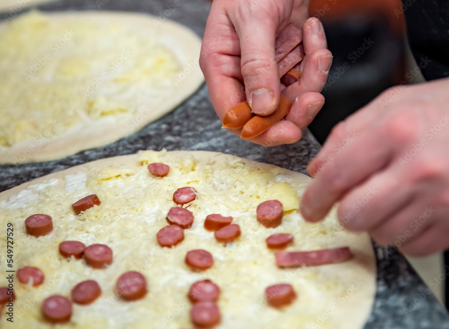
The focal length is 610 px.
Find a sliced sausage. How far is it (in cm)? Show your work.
Pixel: (312, 257)
Opposite edges: (276, 260), (352, 254)
Apparent span = √((352 − 276)² + (260 − 254)²) = 76 px
Physical span ≈ 5.7 cm
Depth = focal length × physical span / apparent span = 610 × 5.7 / 76 = 45.8 cm
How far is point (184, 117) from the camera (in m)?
0.684
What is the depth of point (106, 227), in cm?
50.6
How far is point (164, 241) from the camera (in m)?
0.480
